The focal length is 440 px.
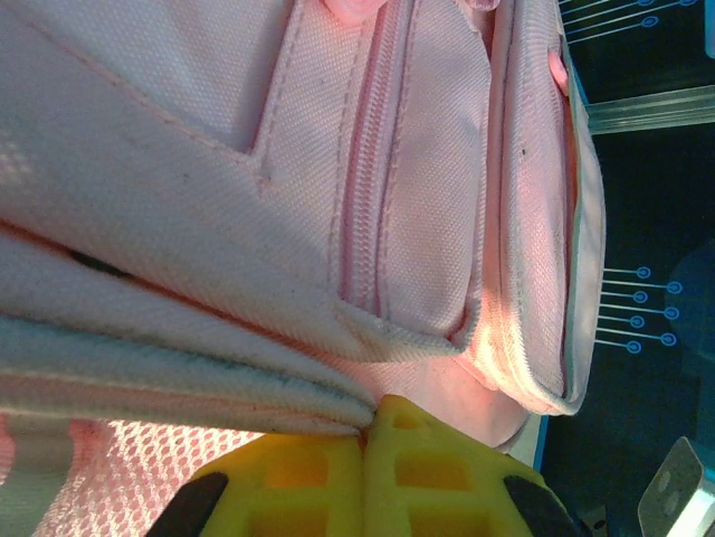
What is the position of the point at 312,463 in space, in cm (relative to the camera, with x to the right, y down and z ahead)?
(-0.7, 3.1, 6.8)

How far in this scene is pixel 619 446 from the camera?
596 millimetres

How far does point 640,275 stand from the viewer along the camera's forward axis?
0.64 metres

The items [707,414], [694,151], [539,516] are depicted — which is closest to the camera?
[539,516]

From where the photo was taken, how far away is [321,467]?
6.7 cm

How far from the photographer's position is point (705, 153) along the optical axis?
0.63 metres

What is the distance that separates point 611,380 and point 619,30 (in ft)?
1.57

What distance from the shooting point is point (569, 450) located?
0.63 m

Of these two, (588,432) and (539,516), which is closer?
(539,516)

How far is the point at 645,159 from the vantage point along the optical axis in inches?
26.62

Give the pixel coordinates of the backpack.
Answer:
(425, 190)

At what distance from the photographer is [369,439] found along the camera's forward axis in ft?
0.24

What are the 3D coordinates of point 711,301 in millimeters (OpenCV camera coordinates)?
(475, 45, 578)

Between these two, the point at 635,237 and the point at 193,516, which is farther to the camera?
the point at 635,237

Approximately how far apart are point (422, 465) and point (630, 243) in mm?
717

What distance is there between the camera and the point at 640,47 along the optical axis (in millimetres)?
587

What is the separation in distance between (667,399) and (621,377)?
5.8 cm
